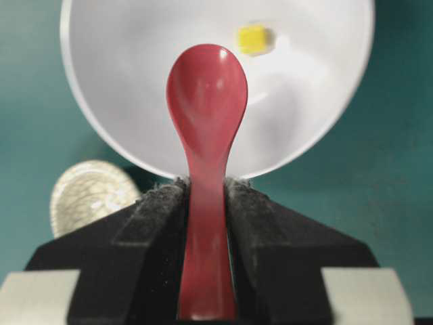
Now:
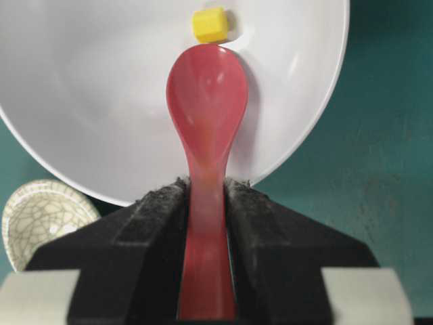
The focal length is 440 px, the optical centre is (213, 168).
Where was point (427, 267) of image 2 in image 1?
[425, 264]
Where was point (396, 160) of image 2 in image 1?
[401, 165]
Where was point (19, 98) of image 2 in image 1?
[90, 83]
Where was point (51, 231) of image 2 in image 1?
[92, 210]
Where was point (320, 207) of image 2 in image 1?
[332, 204]
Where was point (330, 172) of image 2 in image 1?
[343, 173]
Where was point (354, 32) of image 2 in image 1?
[370, 54]
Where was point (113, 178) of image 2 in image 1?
[161, 156]
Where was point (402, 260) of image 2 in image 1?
[402, 257]
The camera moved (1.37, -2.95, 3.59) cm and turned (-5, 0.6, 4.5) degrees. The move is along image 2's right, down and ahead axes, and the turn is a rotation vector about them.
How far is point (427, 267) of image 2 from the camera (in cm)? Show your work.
Same point in image 1: (425, 264)
Lens distortion: small
Corrected for the turn = (425, 264) rotated by (5, -0.6, -4.5) degrees = (422, 208)
Disparity in y = 208 − 267 = -59 px
Pixels from centre = 208 − 168 = 40 px
Depth = (focal length × move down − pixels from centre × move ahead) / disparity = (440 × (-2.95) − 40 × 3.59) / (-59) = (-1298 − 143.6) / (-59) = -1441.6 / (-59) = 24.4 cm
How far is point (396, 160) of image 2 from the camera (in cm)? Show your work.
Same point in image 1: (401, 165)
Lens distortion: small
Corrected for the turn = (401, 165) rotated by (5, -0.6, -4.5) degrees = (394, 112)
Disparity in y = 112 − 160 = -48 px
Pixels from centre = 112 − 168 = -56 px
Depth = (focal length × move down − pixels from centre × move ahead) / disparity = (440 × (-2.95) − (-56) × 3.59) / (-48) = (-1298 − (-201.04)) / (-48) = -1096.96 / (-48) = 22.9 cm
